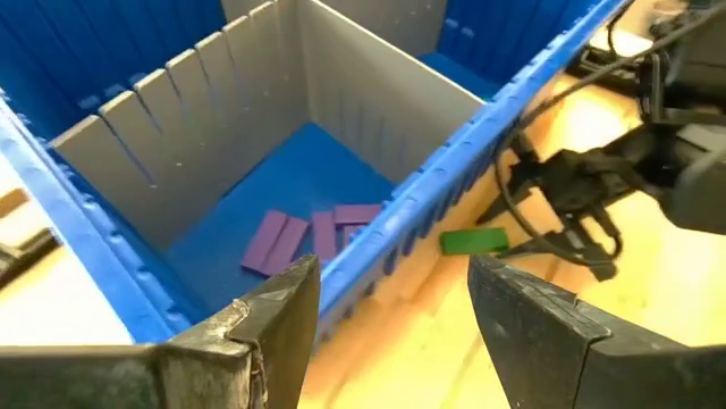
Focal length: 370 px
Of the floor near (306, 236) and the spot at pixel (297, 315), the camera is closer to the spot at pixel (297, 315).
Judging by eye, the spot at pixel (277, 50) is 39.1 centimetres from the camera.
The distance from the camera to the spot at pixel (256, 22) comes out to 35.0 centimetres.
Checking the spot at pixel (456, 306) against the spot at pixel (217, 66), the one with less depth is the spot at pixel (217, 66).
